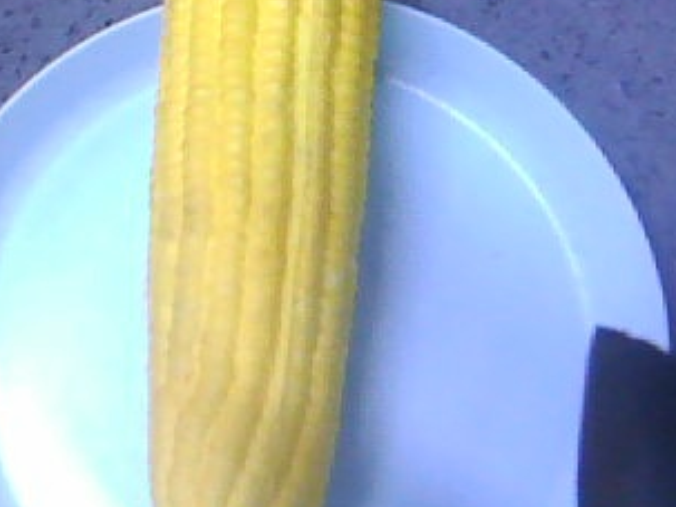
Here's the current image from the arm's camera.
Input: At what distance from the camera does the spot at column 657, row 316 appear (metres)? Leave out the unit.
Output: 0.269
Input: Estimate how far from the lens the spot at column 393, row 492 is. In metres, please. Leave out the unit.
Output: 0.278
Input: Which one is more distant from the lens: the spot at column 308, row 470 or the spot at column 616, row 365?
Output: spot at column 308, row 470
